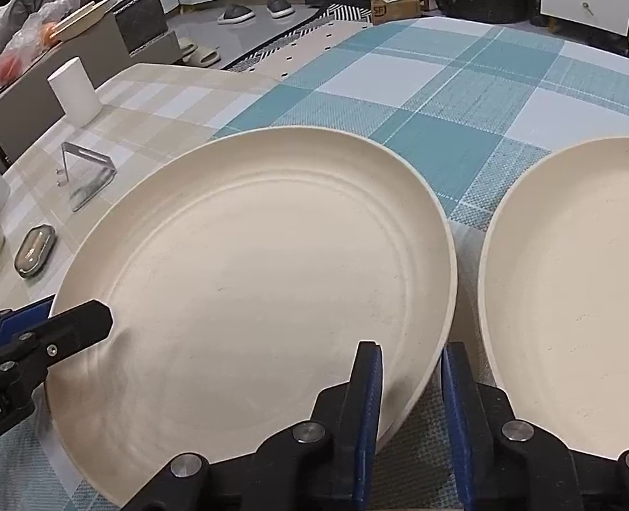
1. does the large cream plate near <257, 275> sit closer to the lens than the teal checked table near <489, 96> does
yes
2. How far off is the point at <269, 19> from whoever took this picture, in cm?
207.8 cm
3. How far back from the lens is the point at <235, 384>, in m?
0.161 m
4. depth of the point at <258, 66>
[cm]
159.2 cm
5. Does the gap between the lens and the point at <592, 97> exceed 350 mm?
no
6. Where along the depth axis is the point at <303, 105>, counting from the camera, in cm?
29.7 cm
